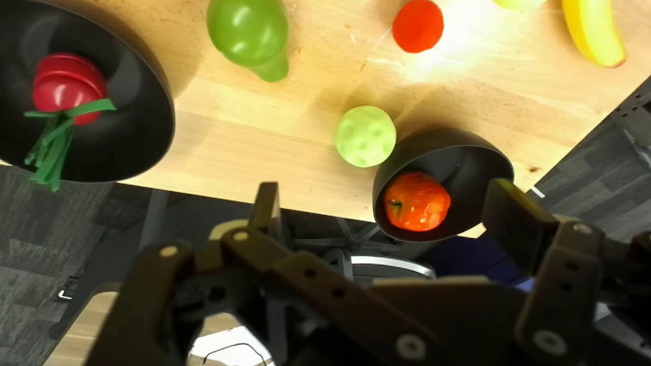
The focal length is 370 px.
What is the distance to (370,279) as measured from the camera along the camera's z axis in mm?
1482

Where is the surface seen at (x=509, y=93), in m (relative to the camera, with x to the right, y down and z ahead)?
(0.211, -0.105, 0.430)

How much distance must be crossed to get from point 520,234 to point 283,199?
1.287 ft

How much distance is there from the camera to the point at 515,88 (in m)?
0.427

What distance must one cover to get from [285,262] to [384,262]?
1.484 m

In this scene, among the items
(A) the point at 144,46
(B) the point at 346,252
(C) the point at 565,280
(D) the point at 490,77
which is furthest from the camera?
(B) the point at 346,252

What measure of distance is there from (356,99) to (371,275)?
1.202 m

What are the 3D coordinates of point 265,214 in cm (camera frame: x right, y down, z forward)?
(-2.1, 1.0, 12.6)

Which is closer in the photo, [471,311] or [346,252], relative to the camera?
[471,311]

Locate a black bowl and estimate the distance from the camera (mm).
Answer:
(466, 173), 498 mm

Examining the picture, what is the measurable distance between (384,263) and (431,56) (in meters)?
1.234

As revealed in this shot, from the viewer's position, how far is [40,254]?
1.840 meters

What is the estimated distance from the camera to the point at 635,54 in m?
0.418

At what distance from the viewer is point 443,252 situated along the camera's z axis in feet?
6.935

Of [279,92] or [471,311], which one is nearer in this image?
[471,311]

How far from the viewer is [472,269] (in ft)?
6.286

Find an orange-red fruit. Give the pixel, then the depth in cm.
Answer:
(418, 203), 44.9 cm

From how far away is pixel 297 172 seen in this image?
1.547 feet

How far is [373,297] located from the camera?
0.261ft
